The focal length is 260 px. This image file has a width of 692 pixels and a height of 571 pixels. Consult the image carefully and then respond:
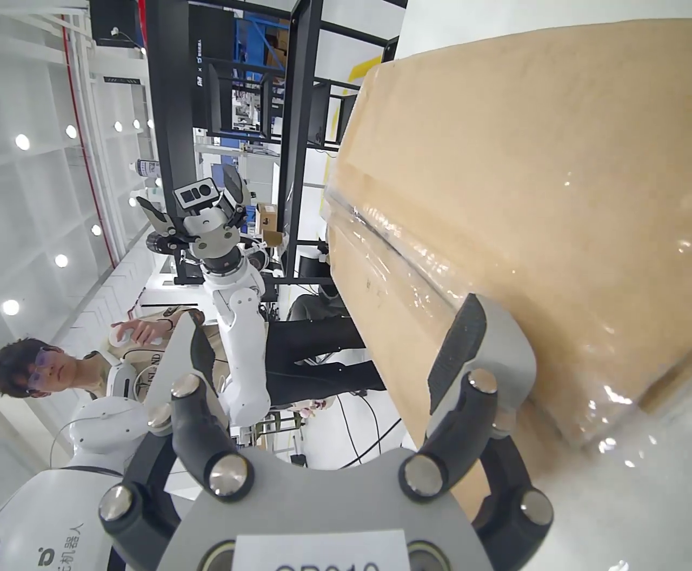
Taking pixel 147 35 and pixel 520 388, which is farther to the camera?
pixel 147 35

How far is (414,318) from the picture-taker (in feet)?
0.604

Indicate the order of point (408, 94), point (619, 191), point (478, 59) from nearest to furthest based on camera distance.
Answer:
point (619, 191)
point (478, 59)
point (408, 94)

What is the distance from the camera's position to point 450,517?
5.1cm

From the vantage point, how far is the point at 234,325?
19.60 inches

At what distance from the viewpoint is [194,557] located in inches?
1.70

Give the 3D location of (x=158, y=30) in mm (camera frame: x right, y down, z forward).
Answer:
(-360, -497, 473)

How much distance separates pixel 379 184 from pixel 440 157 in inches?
2.87

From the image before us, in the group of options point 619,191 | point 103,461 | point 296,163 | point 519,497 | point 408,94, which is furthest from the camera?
point 296,163

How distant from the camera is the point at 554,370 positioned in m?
0.098

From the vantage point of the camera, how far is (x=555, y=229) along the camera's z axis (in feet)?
0.328

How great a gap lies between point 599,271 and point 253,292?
1.564 feet

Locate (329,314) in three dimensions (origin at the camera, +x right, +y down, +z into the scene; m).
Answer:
(-0.053, 0.190, 1.401)

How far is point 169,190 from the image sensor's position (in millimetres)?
625

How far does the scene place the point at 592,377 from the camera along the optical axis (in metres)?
0.086

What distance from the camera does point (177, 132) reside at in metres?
0.648

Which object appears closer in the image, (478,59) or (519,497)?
(519,497)

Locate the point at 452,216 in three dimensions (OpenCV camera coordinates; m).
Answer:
(0.066, -0.037, 0.150)

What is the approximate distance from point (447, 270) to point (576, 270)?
0.064m

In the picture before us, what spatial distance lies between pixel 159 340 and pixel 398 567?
3.498 ft

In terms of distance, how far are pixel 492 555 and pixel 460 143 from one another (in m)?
0.170

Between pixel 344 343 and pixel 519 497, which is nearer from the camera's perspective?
pixel 519 497

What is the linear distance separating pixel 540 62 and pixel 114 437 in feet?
2.242
